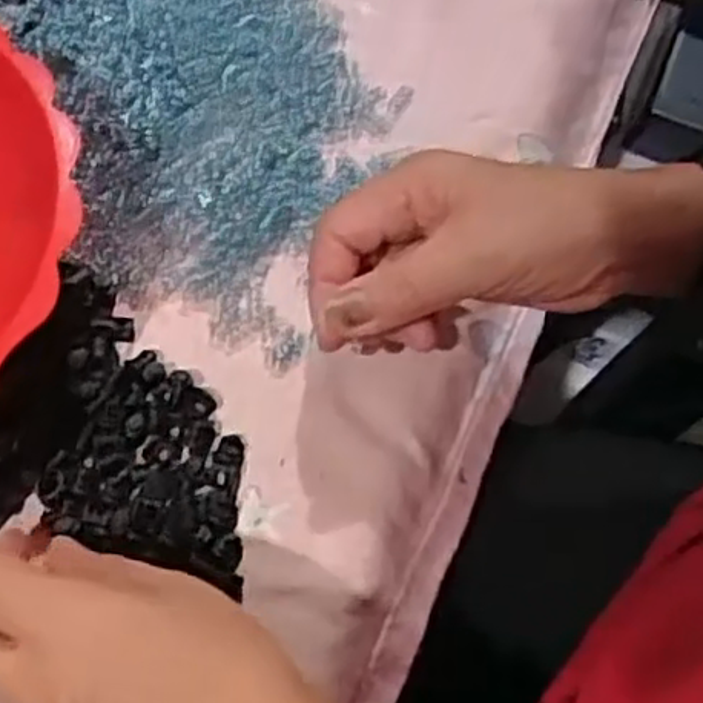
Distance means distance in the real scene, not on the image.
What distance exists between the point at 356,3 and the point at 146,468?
29.2 centimetres

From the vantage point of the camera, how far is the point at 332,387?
433 millimetres

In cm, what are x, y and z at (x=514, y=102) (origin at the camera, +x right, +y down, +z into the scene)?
(8.3, -13.0, 51.0)

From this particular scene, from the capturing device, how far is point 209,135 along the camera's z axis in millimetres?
470

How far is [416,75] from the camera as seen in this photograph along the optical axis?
512 mm

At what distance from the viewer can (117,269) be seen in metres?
0.44

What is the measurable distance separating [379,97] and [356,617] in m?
0.26

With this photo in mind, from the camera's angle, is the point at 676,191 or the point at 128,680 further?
the point at 676,191

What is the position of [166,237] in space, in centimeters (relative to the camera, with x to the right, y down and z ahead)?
(-8.8, -5.4, 45.0)

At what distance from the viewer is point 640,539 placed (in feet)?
1.59

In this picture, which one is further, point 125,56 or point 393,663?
point 125,56

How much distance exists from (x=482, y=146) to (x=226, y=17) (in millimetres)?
152

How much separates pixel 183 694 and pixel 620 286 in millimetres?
225

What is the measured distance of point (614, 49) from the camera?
0.56 m

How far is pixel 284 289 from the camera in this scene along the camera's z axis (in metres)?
0.45

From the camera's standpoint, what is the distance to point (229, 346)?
0.44 m

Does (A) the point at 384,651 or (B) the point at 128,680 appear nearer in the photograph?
(B) the point at 128,680

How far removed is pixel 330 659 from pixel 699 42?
522 millimetres

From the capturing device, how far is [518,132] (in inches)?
19.77

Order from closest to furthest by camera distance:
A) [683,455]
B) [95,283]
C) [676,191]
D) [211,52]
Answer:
[676,191], [95,283], [211,52], [683,455]

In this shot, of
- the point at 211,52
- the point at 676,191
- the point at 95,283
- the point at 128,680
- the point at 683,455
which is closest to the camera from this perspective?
the point at 128,680

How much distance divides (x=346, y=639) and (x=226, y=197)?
203mm

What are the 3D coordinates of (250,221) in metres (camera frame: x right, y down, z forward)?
(-0.048, -0.062, 0.454)
